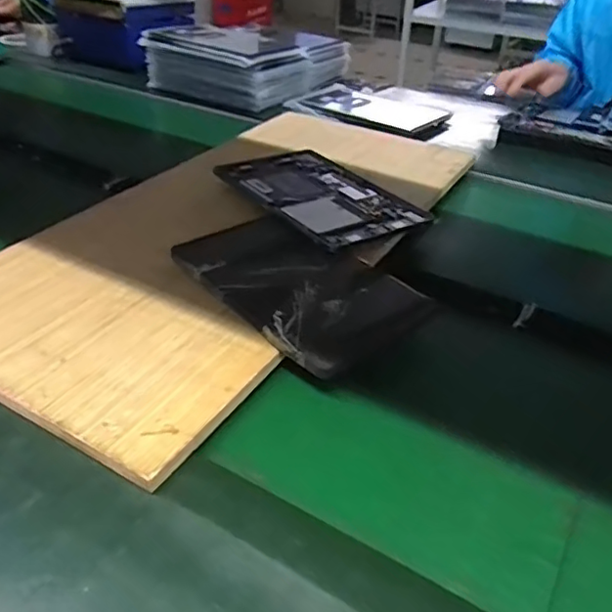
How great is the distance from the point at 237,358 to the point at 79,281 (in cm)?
20.5

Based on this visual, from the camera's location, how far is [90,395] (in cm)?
47.2

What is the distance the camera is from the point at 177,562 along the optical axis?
15.03 inches

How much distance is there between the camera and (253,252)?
626mm

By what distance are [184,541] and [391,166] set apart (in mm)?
625

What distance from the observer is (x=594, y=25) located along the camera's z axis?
3.663 feet

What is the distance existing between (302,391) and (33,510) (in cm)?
22.2

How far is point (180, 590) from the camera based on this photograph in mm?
365

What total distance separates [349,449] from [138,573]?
175mm

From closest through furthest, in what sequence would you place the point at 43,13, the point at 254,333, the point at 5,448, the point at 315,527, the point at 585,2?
the point at 315,527 < the point at 5,448 < the point at 254,333 < the point at 585,2 < the point at 43,13

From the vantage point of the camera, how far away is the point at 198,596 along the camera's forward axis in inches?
14.26

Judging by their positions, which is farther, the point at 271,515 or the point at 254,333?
the point at 254,333

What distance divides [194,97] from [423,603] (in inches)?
44.18

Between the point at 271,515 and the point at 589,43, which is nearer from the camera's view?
the point at 271,515

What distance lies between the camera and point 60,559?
0.387m

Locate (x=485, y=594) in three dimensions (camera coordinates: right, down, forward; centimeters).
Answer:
(11.3, 18.2, 37.4)

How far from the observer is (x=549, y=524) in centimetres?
42.0

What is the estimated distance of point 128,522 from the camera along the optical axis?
0.408 metres

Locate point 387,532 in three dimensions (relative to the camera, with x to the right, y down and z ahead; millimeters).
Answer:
(56, 155, 406)

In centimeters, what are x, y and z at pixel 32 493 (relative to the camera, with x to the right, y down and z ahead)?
(-19.6, 13.4, 42.5)

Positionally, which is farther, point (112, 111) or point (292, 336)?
point (112, 111)

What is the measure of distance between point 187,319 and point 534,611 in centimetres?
36.2

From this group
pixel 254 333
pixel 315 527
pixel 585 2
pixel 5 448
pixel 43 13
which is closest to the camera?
pixel 315 527
